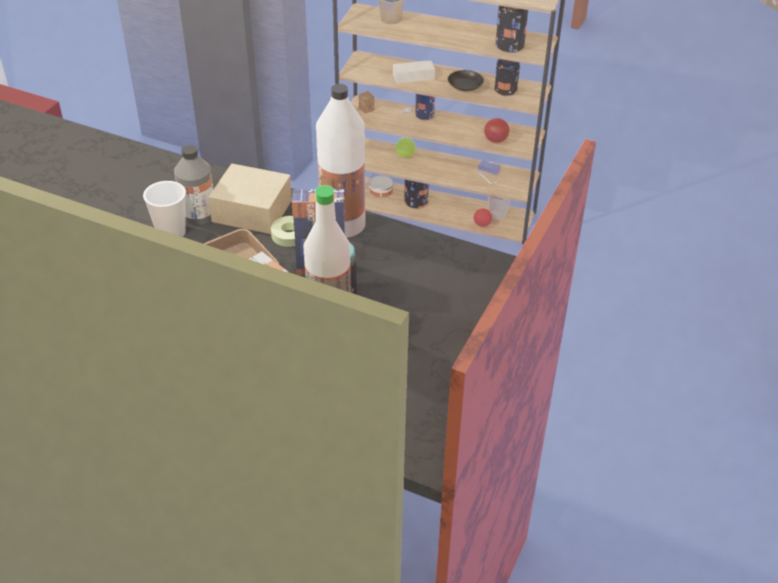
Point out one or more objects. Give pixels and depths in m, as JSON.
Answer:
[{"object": "bottle", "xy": [344, 155], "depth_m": 1.898}]

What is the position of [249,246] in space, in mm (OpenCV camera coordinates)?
(-270, -87, 2003)

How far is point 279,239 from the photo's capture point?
78.78 inches

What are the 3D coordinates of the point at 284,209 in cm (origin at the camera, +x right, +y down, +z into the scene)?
(-20.9, -16.5, 208.4)

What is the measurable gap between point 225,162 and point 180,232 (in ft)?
5.601

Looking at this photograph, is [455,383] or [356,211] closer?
[455,383]

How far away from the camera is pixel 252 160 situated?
3.611m

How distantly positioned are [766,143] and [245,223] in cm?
250.1

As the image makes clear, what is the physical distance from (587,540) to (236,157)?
183.5 cm

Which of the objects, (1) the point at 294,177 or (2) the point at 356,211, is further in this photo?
(1) the point at 294,177

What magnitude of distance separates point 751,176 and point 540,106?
3.520ft

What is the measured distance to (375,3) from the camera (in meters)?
4.610

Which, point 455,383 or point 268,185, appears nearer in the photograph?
point 455,383

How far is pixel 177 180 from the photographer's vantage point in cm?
199.8

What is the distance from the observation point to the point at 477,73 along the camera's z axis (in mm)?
3183

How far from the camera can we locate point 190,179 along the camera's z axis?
1.980m

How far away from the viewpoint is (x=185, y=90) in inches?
141.54

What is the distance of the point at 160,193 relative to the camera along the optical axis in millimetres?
2007
